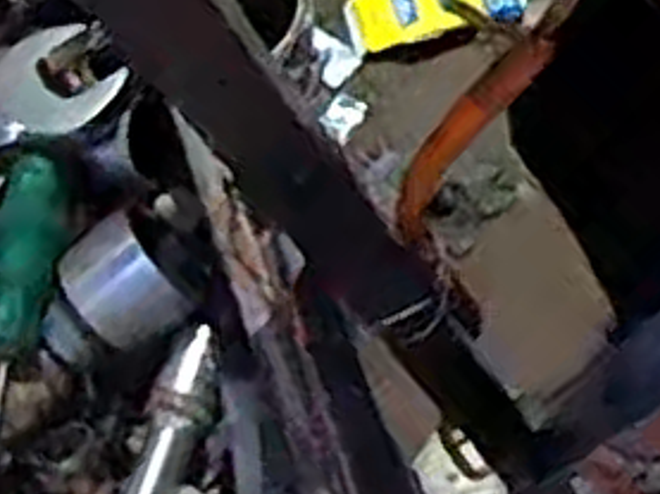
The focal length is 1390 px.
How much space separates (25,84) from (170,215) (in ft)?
0.204

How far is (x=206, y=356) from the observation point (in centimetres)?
42.5

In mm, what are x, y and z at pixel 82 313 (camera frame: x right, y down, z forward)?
(-76, 20, 423)

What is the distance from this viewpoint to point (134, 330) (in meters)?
0.427

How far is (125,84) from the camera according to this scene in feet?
1.429

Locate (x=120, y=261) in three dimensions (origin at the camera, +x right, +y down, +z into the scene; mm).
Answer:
(-64, 4, 423)

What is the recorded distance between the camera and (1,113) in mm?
444

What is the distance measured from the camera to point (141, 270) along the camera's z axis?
424mm

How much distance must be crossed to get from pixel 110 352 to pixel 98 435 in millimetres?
26

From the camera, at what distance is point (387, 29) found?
132.6 cm

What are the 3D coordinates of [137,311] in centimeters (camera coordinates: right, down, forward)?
(-5.9, 2.0, 42.6)

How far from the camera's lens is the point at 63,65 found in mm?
456

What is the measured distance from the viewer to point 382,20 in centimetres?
131.6

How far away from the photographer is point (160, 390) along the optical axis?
0.420 metres
